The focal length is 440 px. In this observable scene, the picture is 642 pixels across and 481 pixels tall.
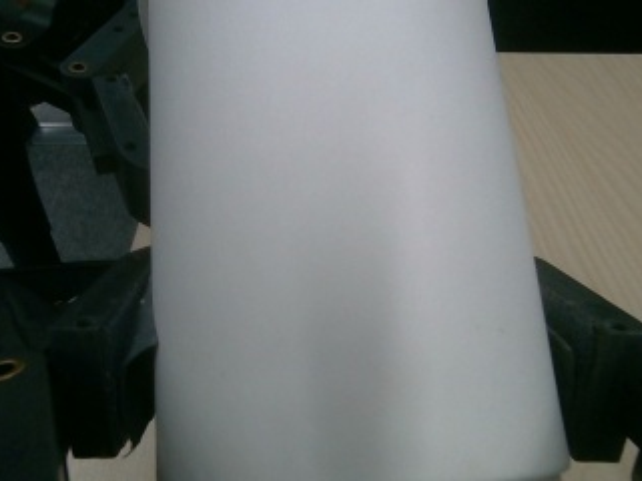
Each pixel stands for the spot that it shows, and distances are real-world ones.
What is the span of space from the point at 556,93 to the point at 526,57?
0.059 metres

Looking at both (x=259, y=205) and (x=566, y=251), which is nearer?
(x=259, y=205)

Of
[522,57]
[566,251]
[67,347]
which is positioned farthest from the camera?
[522,57]

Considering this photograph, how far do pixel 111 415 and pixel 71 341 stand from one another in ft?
0.043

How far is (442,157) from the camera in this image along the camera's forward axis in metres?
0.068

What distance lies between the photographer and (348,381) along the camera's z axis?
5.9cm

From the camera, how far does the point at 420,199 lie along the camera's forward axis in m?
0.065

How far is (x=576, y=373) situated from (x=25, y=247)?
0.555 metres

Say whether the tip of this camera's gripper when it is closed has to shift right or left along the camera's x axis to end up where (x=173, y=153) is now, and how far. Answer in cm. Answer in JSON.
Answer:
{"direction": "left", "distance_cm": 2.4}

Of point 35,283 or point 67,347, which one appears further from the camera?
point 35,283

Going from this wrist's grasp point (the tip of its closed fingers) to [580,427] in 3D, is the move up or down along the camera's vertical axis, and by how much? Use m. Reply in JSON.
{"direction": "down", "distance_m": 0.024}

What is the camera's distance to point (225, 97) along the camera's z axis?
0.219 feet

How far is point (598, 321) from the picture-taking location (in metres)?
0.072

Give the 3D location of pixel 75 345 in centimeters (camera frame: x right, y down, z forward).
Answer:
(-3.6, 1.6, 6.1)

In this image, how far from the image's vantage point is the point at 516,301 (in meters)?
0.069

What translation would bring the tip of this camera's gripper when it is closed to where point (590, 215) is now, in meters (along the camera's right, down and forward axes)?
(0.185, -0.024, 0.202)

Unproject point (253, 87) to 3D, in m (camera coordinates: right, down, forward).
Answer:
(-0.010, -0.023, 0.066)

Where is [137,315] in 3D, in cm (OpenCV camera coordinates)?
(-3.1, 1.3, 7.2)

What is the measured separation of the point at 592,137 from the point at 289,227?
38.5 cm

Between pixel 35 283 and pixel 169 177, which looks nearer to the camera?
pixel 169 177

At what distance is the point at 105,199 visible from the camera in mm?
1122

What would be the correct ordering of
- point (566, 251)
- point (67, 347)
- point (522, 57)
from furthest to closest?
point (522, 57), point (566, 251), point (67, 347)

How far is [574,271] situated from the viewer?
0.937 feet

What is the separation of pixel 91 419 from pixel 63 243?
3.759 feet

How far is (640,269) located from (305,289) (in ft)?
0.999

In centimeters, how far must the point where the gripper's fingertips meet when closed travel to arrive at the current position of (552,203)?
26.6

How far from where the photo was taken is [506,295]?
69mm
